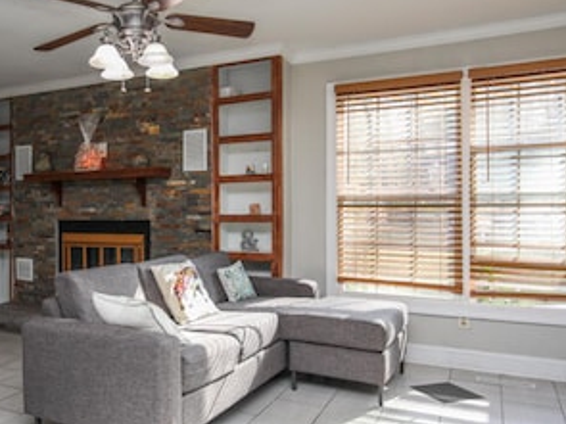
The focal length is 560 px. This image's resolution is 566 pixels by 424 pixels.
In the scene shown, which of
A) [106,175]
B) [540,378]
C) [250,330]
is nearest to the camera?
[250,330]

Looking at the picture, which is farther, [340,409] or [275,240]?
[275,240]

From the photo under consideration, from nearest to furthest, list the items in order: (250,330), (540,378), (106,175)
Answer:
(250,330) → (540,378) → (106,175)

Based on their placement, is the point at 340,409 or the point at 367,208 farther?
the point at 367,208

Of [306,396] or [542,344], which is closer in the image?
[306,396]

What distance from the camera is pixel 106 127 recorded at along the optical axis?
211 inches

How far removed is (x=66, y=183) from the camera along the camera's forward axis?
5607 mm

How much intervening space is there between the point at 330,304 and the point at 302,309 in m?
0.33

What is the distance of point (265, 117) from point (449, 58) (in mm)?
1498

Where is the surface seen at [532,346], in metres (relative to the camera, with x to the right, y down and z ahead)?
(1.72, 0.96, 4.38)

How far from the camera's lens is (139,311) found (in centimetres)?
270

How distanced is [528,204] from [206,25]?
275cm

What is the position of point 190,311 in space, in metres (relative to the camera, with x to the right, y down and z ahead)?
(-0.60, 0.63, 3.52)

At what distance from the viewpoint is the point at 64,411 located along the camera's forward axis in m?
2.69

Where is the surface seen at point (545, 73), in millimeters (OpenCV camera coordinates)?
(1800, -974, 4366)

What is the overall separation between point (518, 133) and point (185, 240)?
2.75 meters

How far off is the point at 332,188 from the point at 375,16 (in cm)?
141

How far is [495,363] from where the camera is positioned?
4446mm

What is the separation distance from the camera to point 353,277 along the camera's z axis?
485cm

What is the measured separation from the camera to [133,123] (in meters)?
5.24

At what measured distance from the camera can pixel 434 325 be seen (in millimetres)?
4606

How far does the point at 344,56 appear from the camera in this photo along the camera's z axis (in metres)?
4.82

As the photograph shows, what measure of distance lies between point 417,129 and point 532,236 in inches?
44.5
